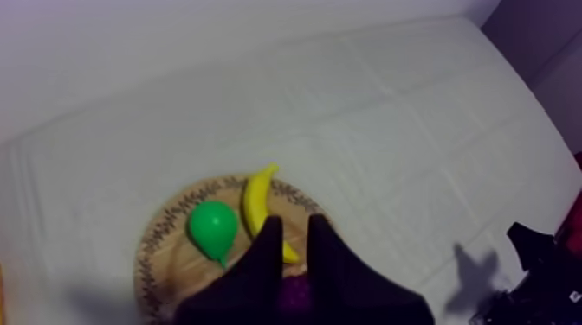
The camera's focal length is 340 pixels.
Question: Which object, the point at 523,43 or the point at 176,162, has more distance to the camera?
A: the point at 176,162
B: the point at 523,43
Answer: B: the point at 523,43

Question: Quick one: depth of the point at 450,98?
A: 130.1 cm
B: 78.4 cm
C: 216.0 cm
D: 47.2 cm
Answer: B: 78.4 cm

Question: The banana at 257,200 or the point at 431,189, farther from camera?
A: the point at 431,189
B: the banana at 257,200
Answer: A: the point at 431,189

